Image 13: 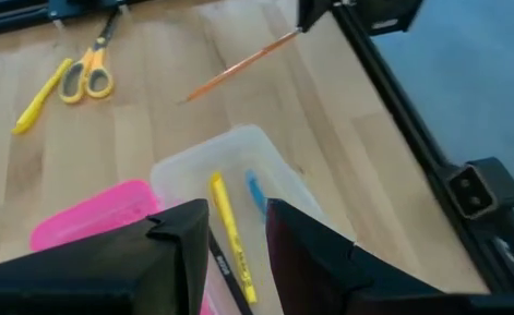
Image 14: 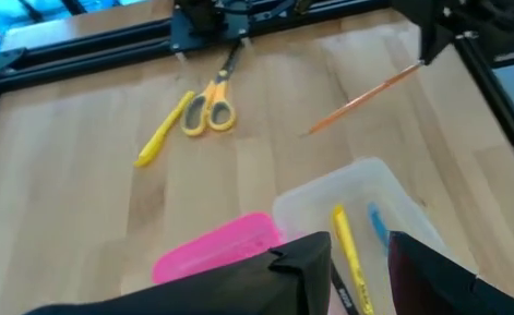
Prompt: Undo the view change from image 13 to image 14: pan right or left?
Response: right

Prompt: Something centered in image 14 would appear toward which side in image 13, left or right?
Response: left

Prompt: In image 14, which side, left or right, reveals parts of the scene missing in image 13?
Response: left

